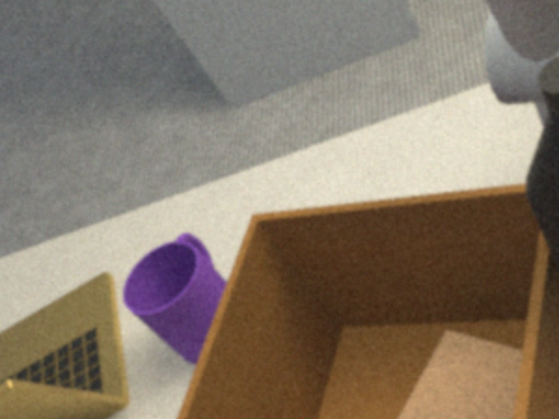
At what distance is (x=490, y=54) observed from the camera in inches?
24.84

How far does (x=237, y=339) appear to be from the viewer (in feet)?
2.227

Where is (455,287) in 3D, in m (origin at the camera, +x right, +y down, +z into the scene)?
(0.150, 0.066, 0.716)

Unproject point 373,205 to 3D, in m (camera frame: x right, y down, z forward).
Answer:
(0.073, -0.003, 0.663)

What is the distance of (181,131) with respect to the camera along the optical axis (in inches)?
96.52

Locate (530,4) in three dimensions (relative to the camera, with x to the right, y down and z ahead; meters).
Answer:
(0.165, -0.135, 0.564)

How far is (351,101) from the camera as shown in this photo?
216.3 centimetres

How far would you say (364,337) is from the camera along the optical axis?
0.801 m

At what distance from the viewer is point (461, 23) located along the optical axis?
2150 mm

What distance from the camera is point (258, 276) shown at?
712 millimetres

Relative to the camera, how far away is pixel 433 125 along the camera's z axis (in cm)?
95.7

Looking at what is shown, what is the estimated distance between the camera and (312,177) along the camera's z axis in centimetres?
100.1
